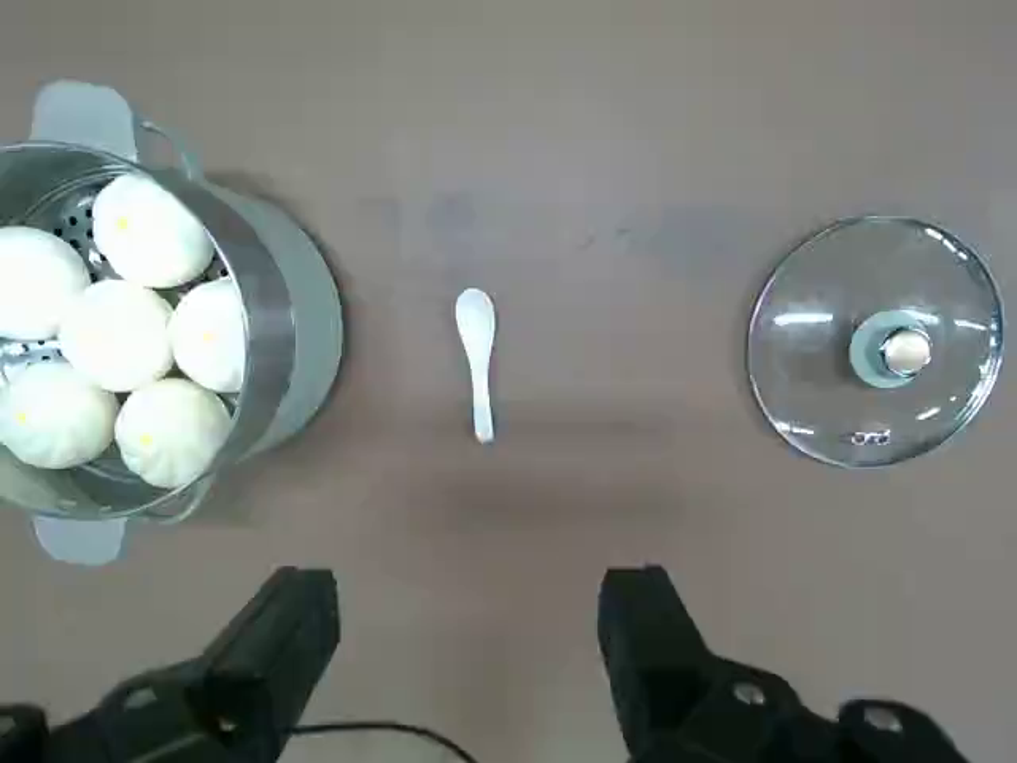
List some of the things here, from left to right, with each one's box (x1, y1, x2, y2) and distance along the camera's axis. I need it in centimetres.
1. white steamed bun: [0, 361, 118, 469], 42.4 cm
2. white steamed bun: [0, 226, 91, 340], 41.8 cm
3. white steamed bun: [59, 280, 173, 393], 41.8 cm
4. white steamed bun: [92, 175, 213, 289], 40.4 cm
5. white steamed bun: [114, 378, 230, 488], 42.5 cm
6. white steamed bun: [170, 278, 246, 393], 41.3 cm
7. white spoon: [454, 288, 496, 443], 57.9 cm
8. glass pot lid: [747, 218, 1004, 467], 51.6 cm

